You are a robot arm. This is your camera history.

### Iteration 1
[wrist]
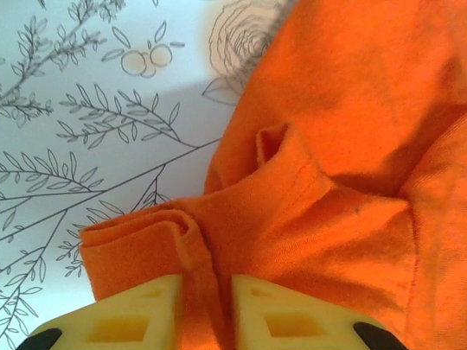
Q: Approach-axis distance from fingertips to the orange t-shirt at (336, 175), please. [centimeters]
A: 4.1 centimetres
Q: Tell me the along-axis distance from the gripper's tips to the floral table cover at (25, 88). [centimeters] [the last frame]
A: 5.4 centimetres

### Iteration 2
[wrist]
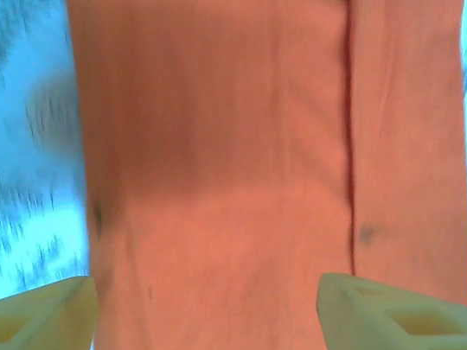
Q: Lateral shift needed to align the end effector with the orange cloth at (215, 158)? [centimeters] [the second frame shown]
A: 0.5 centimetres right
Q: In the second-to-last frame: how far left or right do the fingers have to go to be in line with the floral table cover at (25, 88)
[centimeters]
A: 6.7 centimetres left
